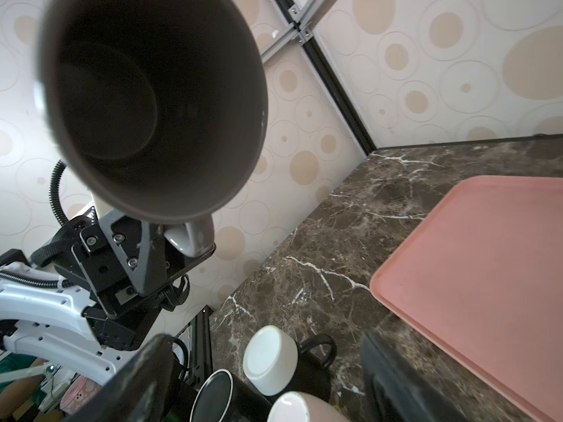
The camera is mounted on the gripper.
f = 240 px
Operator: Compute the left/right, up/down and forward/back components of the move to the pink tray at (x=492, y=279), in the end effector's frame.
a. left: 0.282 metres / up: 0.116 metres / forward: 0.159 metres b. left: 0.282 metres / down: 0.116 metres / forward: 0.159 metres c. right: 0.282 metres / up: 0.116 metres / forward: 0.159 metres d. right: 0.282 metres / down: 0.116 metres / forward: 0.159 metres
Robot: d.
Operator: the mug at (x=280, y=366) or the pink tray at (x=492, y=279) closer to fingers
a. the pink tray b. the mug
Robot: b.
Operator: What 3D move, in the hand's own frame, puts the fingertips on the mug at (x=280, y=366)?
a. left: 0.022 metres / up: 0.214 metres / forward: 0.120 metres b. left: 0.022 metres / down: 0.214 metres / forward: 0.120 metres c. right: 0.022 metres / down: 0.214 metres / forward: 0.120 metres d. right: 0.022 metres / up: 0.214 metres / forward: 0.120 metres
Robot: c.
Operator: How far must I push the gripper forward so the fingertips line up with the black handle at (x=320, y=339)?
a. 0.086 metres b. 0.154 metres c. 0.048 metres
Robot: b.
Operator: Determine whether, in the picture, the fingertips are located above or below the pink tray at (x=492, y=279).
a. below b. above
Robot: a.
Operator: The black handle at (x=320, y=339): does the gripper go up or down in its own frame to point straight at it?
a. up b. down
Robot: b.
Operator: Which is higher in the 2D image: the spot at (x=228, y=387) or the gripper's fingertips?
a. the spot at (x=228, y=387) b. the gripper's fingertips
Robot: b.
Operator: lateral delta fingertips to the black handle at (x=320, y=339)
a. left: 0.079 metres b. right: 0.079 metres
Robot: b.
